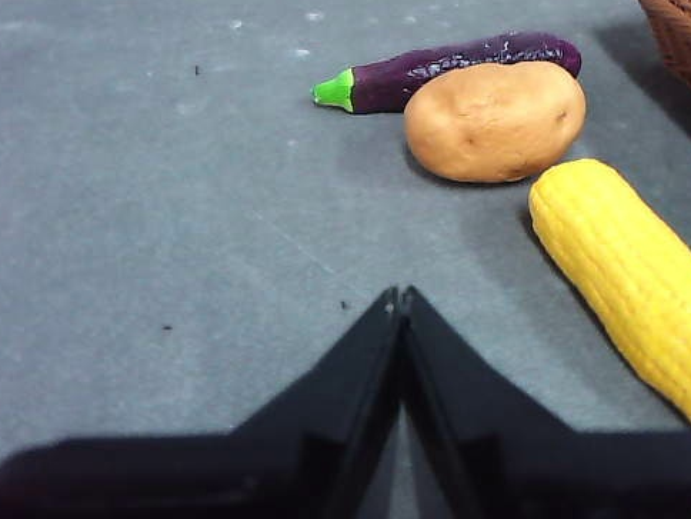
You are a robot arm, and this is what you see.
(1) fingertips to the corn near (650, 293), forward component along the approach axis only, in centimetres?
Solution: 8.8
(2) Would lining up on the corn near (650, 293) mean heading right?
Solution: Yes
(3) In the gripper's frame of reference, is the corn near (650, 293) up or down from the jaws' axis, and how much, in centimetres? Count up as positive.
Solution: -4.9
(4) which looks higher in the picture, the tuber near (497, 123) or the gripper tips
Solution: The tuber near (497, 123)
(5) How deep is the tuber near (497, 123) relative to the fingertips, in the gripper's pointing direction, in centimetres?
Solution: 18.6
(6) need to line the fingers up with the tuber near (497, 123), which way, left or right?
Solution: right
